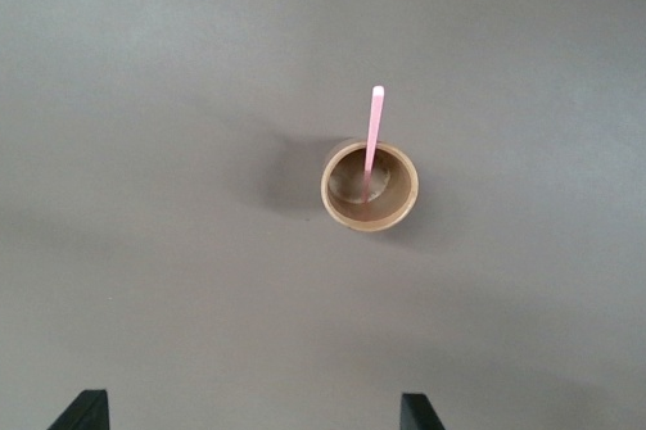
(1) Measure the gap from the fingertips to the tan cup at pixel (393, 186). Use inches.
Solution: I estimate 14.8 in.
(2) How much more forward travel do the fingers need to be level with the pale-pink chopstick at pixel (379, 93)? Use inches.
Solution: Looks like 7.7 in.
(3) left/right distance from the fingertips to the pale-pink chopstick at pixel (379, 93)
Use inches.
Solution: Just about 2.9 in to the right.
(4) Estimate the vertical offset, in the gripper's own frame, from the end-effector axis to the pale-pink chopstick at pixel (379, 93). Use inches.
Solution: You'd move 5.1 in up.
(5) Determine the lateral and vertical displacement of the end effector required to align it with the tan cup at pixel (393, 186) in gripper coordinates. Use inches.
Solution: Move 4.6 in to the right and 2.3 in up.
